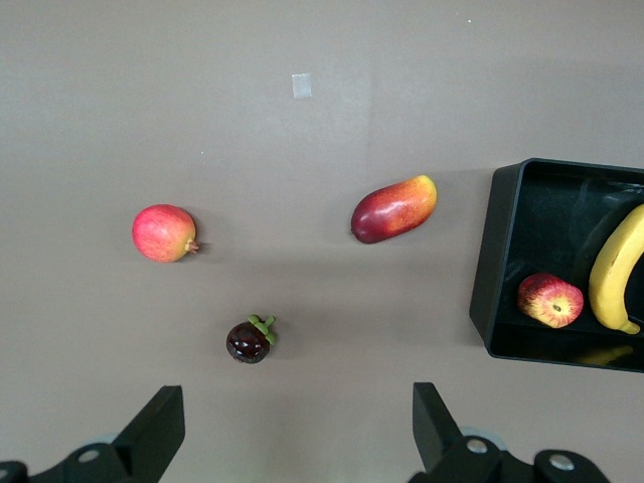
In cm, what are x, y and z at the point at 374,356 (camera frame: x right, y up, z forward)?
(7.5, -16.7, 58.7)

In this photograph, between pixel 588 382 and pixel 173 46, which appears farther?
pixel 588 382

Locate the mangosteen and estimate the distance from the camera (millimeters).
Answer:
[250, 340], 537 millimeters

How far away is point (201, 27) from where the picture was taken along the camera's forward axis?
504 mm

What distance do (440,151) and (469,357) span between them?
12.11 inches

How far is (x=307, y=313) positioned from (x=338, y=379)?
0.385 feet

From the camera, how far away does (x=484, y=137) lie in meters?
0.520

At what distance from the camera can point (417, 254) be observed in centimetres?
55.4

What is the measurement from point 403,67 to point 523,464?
49.7cm

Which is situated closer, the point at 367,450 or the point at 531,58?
the point at 531,58

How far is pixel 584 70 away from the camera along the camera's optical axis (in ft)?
1.638

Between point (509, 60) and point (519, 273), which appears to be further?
point (519, 273)

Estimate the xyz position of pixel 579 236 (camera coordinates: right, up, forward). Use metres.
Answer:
(0.356, 0.012, 0.543)

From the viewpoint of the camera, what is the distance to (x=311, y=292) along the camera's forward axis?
569 mm

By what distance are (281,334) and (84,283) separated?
30.5 centimetres

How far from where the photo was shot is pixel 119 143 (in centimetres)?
53.7

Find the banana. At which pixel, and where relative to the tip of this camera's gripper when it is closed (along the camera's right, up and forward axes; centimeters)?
[616, 272], offset (39.8, 2.7, 35.1)

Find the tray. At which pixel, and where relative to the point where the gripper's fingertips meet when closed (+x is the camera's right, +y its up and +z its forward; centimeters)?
(498, 262), offset (21.9, 4.3, 30.4)

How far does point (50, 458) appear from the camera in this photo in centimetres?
64.3

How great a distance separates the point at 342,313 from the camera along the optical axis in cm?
57.4

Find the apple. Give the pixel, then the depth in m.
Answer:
(549, 301), 0.497 m
